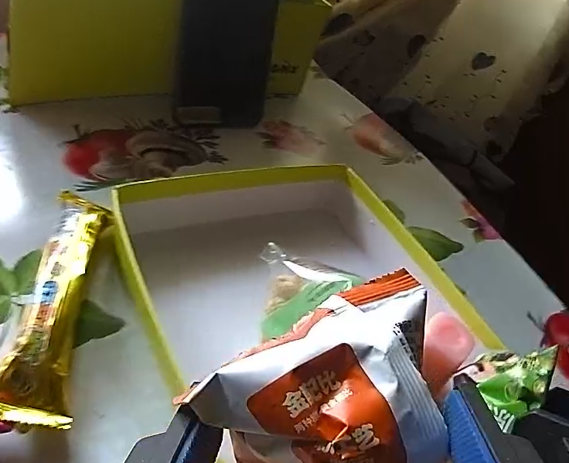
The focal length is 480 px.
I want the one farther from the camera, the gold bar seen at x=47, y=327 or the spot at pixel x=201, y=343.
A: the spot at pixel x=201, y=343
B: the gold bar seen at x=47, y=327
A
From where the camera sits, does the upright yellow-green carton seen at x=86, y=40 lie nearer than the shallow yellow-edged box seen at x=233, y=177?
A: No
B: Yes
A
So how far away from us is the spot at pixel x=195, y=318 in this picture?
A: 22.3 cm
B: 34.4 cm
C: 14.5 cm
A
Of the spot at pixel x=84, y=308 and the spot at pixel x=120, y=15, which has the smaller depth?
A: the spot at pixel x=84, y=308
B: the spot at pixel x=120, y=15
A
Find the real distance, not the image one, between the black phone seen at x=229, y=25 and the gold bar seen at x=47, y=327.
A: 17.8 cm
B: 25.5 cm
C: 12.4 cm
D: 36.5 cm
B
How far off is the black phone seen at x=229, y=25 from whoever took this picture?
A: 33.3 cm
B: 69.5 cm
A
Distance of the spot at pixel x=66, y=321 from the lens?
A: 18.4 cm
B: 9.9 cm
A
